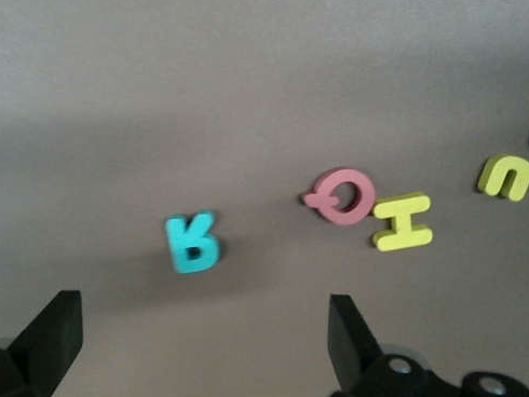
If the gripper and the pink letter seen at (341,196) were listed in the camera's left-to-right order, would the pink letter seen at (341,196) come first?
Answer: No
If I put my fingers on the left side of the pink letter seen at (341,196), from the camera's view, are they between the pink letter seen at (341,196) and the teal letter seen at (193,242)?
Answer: Yes
